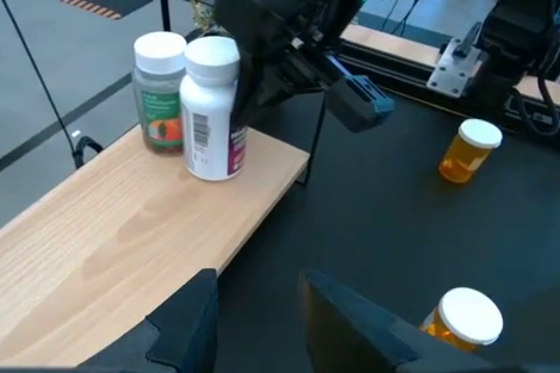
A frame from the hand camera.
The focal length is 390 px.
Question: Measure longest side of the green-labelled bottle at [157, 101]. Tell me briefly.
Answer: Somewhere around 119 mm.

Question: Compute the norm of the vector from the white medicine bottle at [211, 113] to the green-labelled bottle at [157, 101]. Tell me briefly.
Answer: About 61 mm apart.

